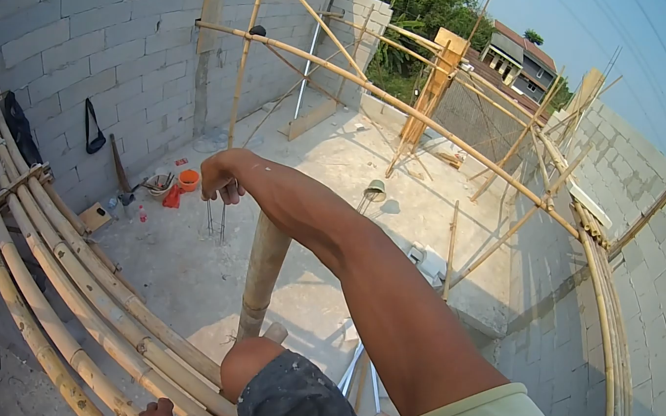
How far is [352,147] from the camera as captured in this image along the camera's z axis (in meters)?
4.663

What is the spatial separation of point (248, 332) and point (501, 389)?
64.8 cm

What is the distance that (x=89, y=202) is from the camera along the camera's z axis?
7.547 feet

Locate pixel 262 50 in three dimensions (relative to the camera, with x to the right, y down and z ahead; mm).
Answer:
(-947, -2181, 3663)

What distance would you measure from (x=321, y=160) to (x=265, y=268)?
370.4cm

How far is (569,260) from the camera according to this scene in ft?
8.135

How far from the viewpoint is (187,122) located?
325.3 centimetres

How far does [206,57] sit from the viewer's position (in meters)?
2.886

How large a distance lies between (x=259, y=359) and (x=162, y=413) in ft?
0.578

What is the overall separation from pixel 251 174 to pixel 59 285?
0.766m

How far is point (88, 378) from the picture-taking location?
475 mm

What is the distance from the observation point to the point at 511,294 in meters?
3.363

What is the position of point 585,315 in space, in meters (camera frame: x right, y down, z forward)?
(2.290, 0.905, 1.864)

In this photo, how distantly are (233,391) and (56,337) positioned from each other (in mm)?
650

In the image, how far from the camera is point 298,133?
4297 mm

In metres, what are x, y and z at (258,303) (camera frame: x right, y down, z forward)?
(-0.148, 0.188, 0.565)

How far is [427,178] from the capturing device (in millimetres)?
4717
